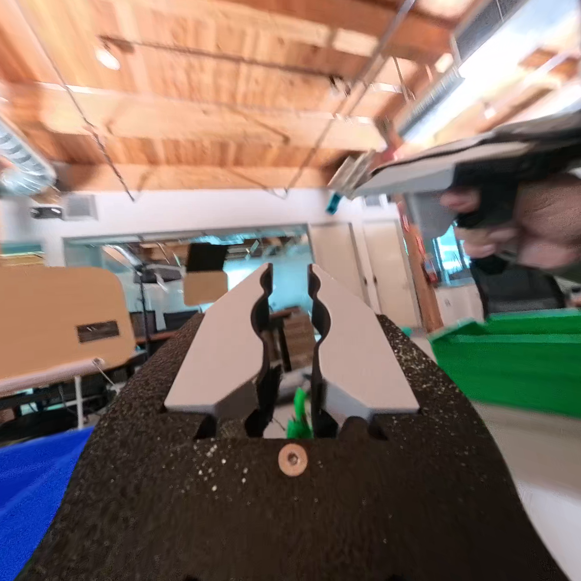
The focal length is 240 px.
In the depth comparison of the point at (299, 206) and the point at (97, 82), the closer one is the point at (97, 82).
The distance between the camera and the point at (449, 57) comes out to 2.47 m.
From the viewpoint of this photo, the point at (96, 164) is 3.51 m away.
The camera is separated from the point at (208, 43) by 2.28 m.
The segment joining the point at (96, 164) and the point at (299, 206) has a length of 3.18 m.
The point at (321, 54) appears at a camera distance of 2.57 m.
